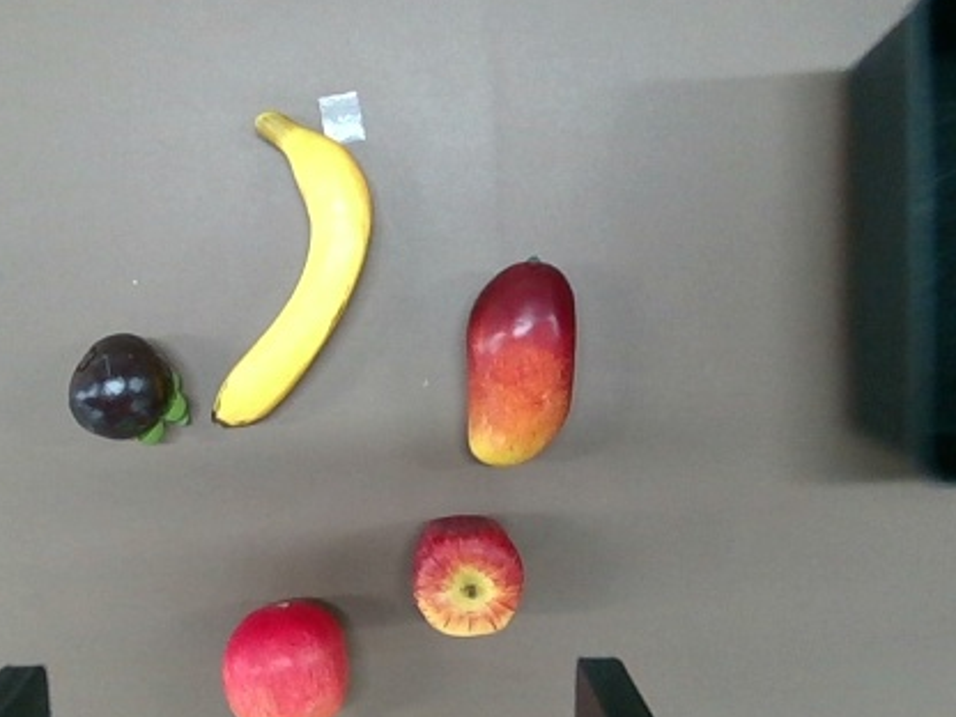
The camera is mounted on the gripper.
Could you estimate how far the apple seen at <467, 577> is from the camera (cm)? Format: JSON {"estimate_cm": 50.8}
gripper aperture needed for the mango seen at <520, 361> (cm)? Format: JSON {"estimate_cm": 5.9}
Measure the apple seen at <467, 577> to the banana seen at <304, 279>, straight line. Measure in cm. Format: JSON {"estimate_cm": 19.7}
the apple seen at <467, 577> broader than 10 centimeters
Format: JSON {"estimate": false}
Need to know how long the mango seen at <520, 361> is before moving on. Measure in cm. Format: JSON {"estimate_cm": 11.5}
